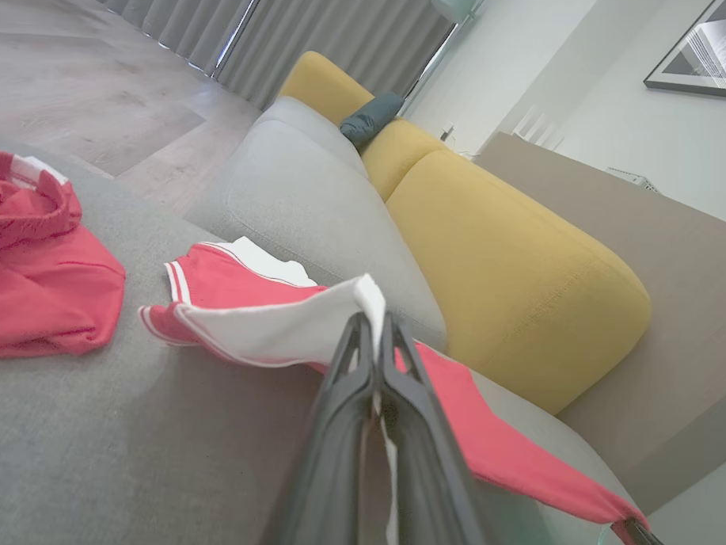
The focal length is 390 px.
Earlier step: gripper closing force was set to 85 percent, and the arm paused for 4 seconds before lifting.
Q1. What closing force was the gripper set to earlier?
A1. The gripper's closing force was set to 85 percent.

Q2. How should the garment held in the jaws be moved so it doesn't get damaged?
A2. Keep a gentle but firm grip and lift it slowly, without pulling the fabric tight between the two ends.

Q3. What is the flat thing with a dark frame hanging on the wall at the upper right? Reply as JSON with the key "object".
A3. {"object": "framed picture"}

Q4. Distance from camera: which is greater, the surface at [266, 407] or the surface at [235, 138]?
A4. The surface at [235, 138] is the more distant one.

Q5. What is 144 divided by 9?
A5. It's 16.

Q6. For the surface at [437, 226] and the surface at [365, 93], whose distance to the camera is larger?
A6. Farther: the surface at [365, 93]

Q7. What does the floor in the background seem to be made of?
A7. It looks like wood or wood-effect planks in a pale greyish tone.

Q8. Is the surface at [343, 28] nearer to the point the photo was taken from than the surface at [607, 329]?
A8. no

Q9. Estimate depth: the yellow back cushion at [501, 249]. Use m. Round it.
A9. It's about 0.92 metres away.

